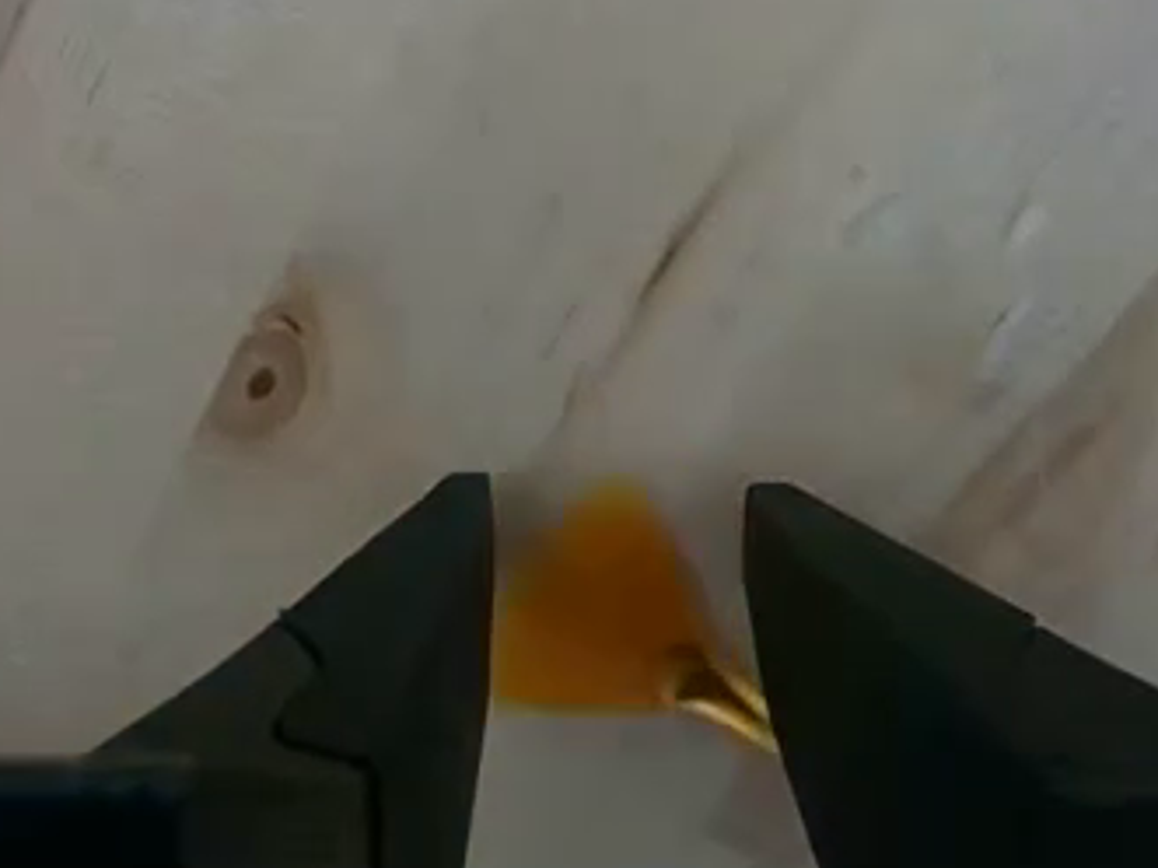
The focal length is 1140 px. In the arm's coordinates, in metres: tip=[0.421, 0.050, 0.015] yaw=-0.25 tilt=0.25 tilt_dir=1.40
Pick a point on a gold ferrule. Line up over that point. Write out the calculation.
Gold ferrule: pixel (718, 708)
Where the gripper would land: (621, 525)
Offset right in the picture ≈ 0.010 m
Offset up in the picture ≈ -0.019 m
Picture right, in the arm's axes = (cos(yaw), sin(yaw)) = (cos(-0.25), sin(-0.25)) = (0.969, -0.247)
Picture up, in the arm's axes = (-sin(yaw), cos(yaw)) = (0.247, 0.969)
Move = offset right · picture right + offset up · picture up = 0.010 · (0.969, -0.247) + (-0.019) · (0.247, 0.969) = (0.005, -0.021) m
New position = tip + move = (0.421, 0.050) + (0.005, -0.021) = (0.426, 0.029) m
Distance to move = √(0.005² + (-0.021)²) = 0.022 m
Already lined up (within 0.02 m)? 0.022 ≥ 0.02, so no
